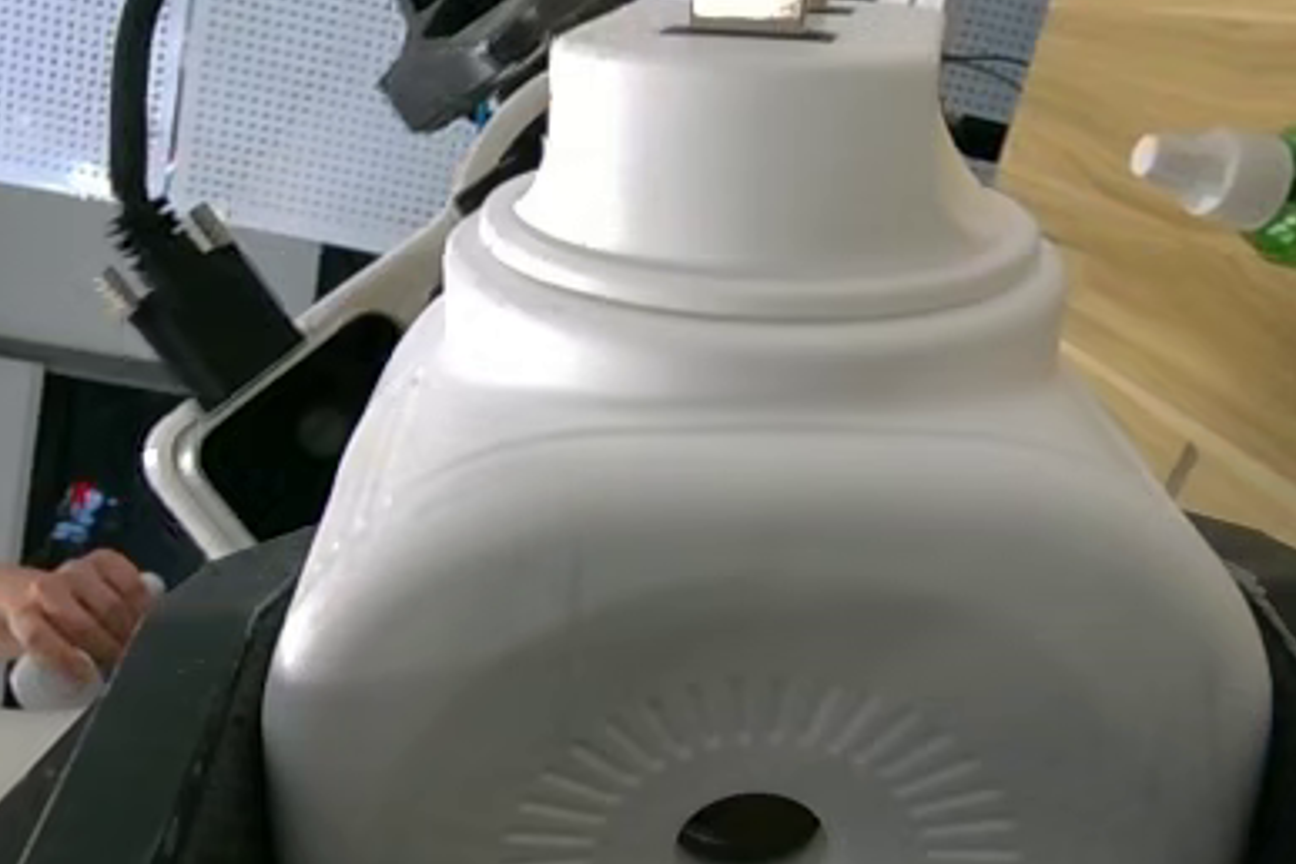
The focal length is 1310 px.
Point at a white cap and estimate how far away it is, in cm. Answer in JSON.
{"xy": [1227, 179], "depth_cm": 38.6}
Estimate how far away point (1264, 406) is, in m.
0.438
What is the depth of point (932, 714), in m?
0.069
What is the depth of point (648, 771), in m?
0.071
